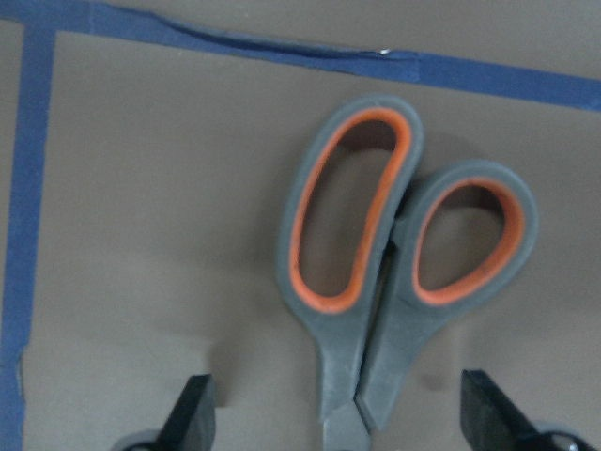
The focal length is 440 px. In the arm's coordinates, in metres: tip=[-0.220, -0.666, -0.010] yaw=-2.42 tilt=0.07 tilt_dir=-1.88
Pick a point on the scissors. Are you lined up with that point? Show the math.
Scissors: at (368, 345)
Going straight down, the gripper lands at: (334, 384)
Offset right in the picture ≈ 0.010 m
Offset up in the picture ≈ 0.019 m
Picture right, in the arm's axes = (cos(yaw), sin(yaw)) = (cos(-2.42), sin(-2.42)) = (-0.751, -0.661)
Picture up, in the arm's axes = (-sin(yaw), cos(yaw)) = (0.661, -0.751)
Move = offset right * picture right + offset up * picture up = 0.010 * (-0.751, -0.661) + 0.019 * (0.661, -0.751) = (0.005, -0.021) m
New position = tip + move = (-0.220, -0.666) + (0.005, -0.021) = (-0.215, -0.687) m
Distance to move = sqrt(0.005^2 + (-0.021)^2) = 0.022 m
Lined up (within 0.02 m)? 0.022 >= 0.02, so no
